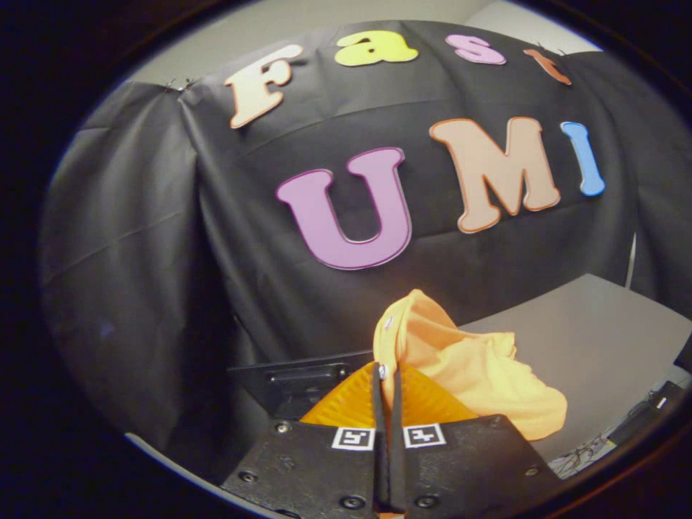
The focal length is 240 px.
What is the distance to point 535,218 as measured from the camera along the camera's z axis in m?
0.453

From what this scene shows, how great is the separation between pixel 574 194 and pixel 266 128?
860 mm

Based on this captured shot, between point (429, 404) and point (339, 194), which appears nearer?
point (429, 404)

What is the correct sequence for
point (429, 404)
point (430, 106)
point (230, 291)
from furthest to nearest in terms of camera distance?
point (230, 291) → point (430, 106) → point (429, 404)

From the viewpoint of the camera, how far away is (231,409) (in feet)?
1.432

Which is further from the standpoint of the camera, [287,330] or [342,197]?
[287,330]

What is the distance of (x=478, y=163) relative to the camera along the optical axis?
0.439 metres

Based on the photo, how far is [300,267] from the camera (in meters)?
0.605

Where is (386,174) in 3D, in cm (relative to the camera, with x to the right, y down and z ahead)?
(8.2, -21.4, 48.4)

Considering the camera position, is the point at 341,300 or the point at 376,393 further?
the point at 341,300

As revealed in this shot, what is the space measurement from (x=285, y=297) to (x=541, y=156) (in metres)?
0.822

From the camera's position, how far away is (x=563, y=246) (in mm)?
456

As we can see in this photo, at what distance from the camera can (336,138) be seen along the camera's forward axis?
47.8 cm

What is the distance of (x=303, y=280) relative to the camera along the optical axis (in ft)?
2.013

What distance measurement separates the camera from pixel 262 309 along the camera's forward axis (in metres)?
0.626

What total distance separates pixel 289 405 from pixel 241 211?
53.4cm

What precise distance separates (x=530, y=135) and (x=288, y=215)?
0.668 meters

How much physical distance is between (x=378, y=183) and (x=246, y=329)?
571 mm

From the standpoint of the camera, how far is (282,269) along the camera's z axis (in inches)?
24.22

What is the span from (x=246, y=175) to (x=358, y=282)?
1.422ft

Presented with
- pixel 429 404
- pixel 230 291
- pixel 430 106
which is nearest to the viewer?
pixel 429 404

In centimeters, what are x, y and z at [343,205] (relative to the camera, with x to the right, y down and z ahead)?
(-0.9, -14.3, 53.3)

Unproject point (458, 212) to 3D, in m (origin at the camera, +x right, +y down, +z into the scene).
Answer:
(0.253, -0.128, 0.487)
